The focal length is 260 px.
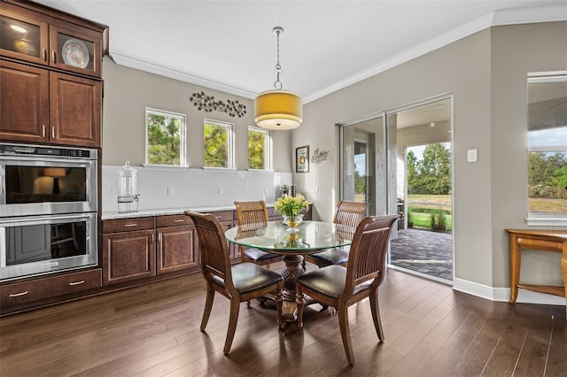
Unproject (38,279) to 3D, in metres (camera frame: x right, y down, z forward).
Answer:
(-2.28, 0.84, 2.39)

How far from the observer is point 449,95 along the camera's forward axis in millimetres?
2910

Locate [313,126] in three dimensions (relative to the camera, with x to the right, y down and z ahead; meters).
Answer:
(0.55, -1.16, 4.79)

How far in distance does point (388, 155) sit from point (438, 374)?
8.80 feet

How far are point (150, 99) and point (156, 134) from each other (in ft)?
1.57

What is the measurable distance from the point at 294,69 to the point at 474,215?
2876 mm

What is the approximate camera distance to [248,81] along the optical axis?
13.4 feet

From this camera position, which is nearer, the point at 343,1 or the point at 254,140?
the point at 343,1

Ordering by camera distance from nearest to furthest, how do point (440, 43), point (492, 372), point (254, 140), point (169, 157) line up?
point (492, 372), point (440, 43), point (169, 157), point (254, 140)

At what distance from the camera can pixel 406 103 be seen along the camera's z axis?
3.29 meters

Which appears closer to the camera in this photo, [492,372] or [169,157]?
[492,372]

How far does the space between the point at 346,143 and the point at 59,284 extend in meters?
4.09

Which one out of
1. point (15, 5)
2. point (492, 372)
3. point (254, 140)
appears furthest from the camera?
point (254, 140)

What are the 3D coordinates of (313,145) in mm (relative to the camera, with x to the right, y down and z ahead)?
(552, -799, 4785)

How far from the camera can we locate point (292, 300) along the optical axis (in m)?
2.27

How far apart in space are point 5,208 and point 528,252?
16.0 feet

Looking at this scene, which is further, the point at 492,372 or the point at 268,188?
the point at 268,188

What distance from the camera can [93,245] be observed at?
8.80ft

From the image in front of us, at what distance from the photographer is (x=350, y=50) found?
10.5 feet

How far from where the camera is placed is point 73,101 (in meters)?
2.60

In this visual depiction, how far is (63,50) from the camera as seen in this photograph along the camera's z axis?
8.39 ft

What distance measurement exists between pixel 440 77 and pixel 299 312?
2.96m

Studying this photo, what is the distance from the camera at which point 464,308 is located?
240 centimetres
